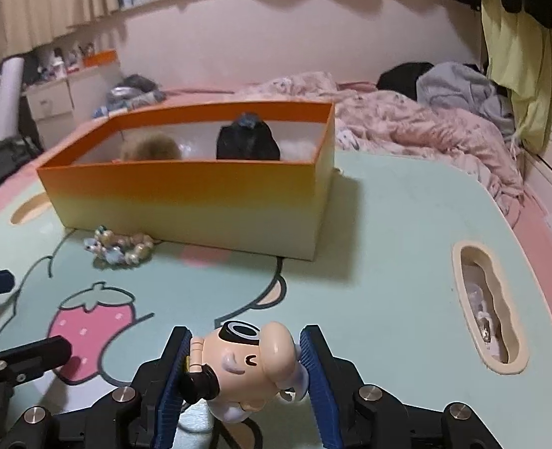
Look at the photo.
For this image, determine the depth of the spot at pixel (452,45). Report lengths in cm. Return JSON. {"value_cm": 104.5}
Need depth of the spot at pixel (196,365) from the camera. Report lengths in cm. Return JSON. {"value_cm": 8.9}
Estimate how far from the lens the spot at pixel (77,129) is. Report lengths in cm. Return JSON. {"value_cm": 123.3}
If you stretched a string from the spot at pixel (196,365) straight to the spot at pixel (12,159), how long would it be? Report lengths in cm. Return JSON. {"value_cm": 190.7}
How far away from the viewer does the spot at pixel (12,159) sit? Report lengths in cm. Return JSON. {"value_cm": 125.1}
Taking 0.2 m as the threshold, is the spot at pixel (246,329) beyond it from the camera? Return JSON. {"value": false}
